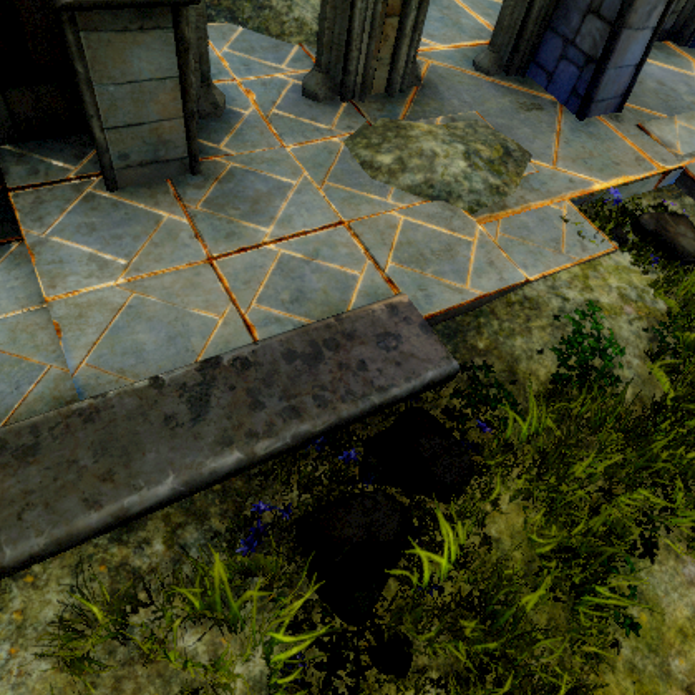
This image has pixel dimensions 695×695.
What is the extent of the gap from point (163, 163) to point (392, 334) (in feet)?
7.35

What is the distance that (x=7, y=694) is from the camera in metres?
2.36

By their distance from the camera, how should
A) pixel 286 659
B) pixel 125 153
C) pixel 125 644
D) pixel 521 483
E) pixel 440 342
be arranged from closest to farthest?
pixel 286 659, pixel 125 644, pixel 521 483, pixel 440 342, pixel 125 153

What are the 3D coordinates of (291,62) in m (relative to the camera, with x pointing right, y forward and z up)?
(-0.58, 5.68, 2.98)

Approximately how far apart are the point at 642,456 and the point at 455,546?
1.52 m

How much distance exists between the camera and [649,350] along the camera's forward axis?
4.03 meters

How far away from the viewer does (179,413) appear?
3.02 metres

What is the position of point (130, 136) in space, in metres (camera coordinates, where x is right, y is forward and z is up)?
(-1.54, 3.90, 1.49)

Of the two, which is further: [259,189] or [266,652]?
[259,189]

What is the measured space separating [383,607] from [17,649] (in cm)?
174

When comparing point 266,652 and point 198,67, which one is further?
point 198,67

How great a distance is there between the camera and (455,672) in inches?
97.1

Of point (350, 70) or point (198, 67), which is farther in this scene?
point (350, 70)

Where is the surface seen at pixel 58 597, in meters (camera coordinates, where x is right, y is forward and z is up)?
(-1.41, 2.65, -1.24)

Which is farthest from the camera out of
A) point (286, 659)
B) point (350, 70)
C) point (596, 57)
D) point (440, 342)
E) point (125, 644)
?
point (596, 57)

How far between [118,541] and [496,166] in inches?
171

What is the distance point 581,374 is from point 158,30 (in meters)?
3.65

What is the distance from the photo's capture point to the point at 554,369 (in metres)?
3.87

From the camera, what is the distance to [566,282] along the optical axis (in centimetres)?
431

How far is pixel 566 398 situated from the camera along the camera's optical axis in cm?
350

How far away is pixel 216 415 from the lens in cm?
304

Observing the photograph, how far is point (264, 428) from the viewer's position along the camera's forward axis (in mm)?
3035

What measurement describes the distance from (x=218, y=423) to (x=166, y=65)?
2.44 metres
